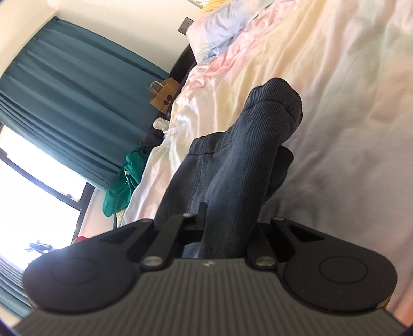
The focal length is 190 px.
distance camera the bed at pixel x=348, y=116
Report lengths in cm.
Approximately 13.1 cm.
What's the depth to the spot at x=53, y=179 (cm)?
Approximately 135.0 cm.
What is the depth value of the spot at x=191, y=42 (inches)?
Approximately 34.5 in.
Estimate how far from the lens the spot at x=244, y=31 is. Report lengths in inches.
Approximately 18.0 in.
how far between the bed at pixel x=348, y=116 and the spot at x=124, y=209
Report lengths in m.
Approximately 1.440 m.
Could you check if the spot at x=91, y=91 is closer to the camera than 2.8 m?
Yes.
